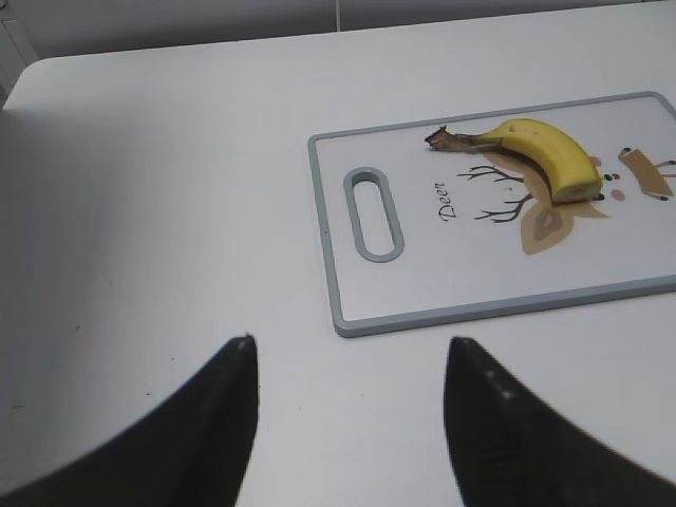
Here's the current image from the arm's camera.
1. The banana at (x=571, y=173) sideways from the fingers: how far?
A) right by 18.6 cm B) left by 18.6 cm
A
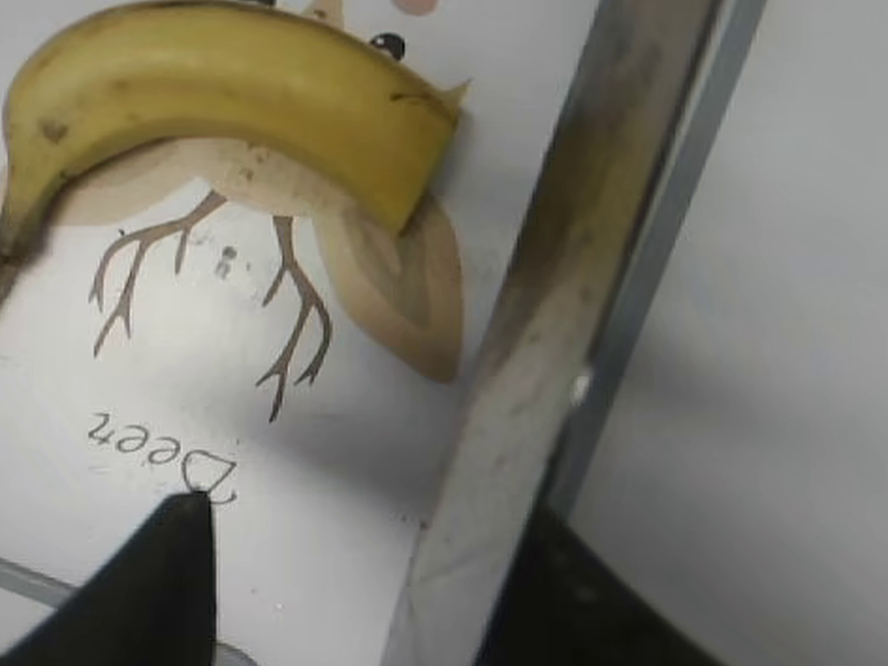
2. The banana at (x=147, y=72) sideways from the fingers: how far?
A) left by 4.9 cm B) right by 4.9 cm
A
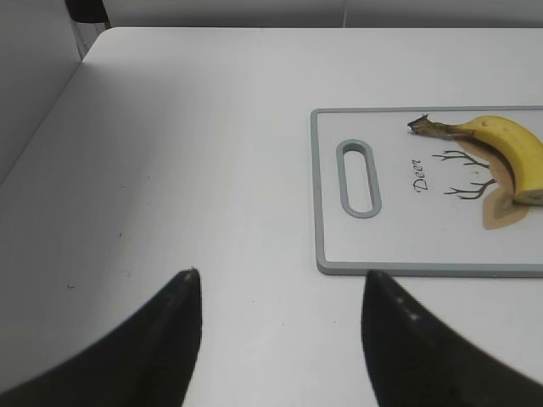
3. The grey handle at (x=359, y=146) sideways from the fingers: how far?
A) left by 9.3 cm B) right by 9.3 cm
B
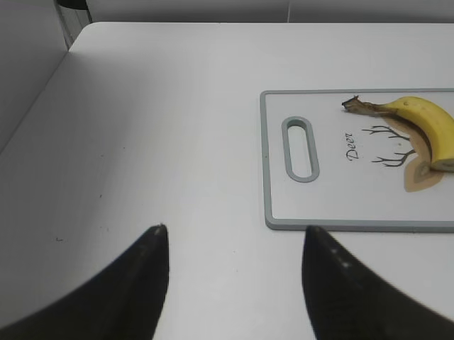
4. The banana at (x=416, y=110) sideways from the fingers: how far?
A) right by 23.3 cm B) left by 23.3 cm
A
